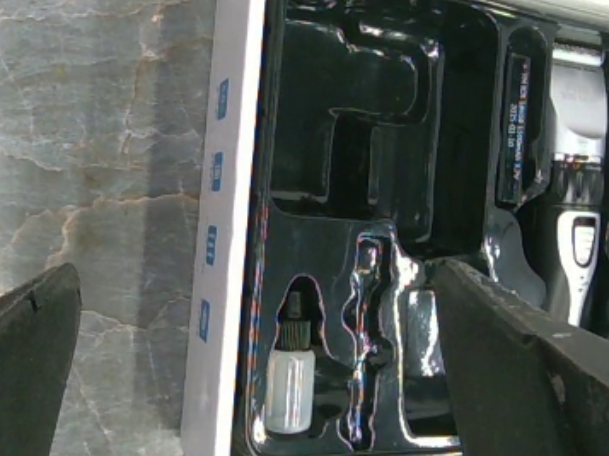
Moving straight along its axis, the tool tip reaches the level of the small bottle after 3 cm.
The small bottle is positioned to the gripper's right.
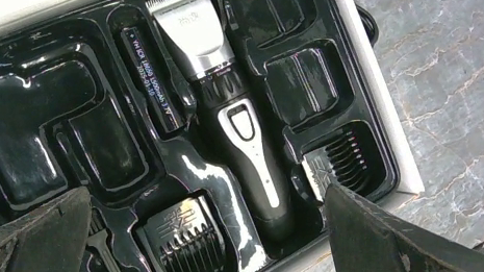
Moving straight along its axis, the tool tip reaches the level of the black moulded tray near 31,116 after 9 cm.
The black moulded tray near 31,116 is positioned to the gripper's left.
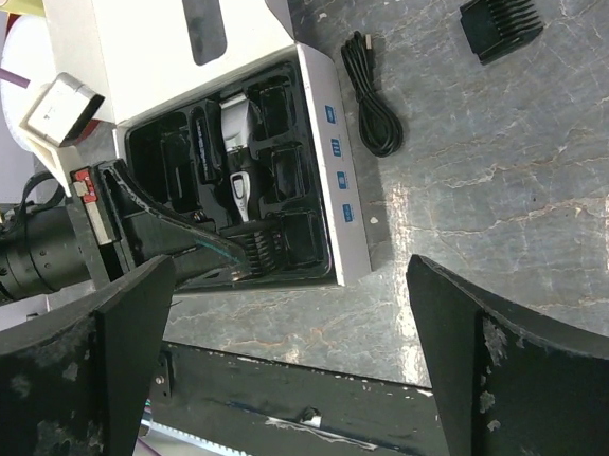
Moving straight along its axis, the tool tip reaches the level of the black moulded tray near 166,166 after 28 cm.
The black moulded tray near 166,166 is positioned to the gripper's left.
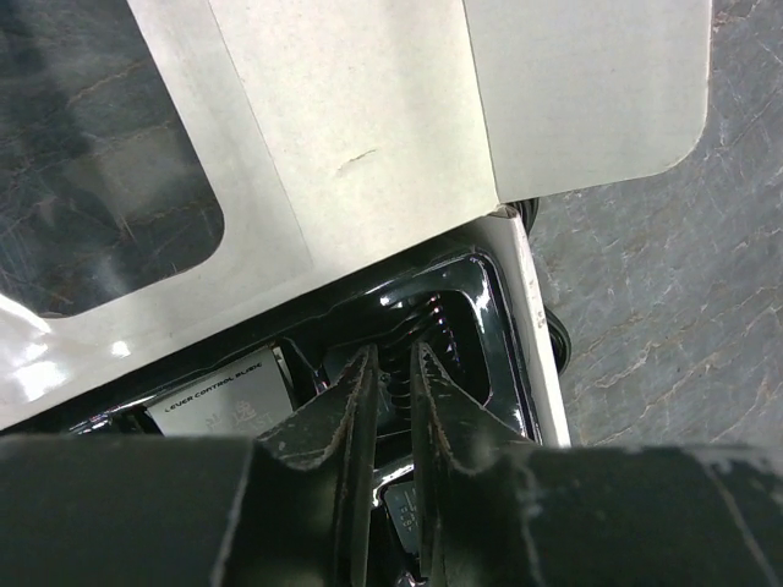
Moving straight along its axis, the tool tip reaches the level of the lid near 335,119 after 2 cm.
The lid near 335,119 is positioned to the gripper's left.
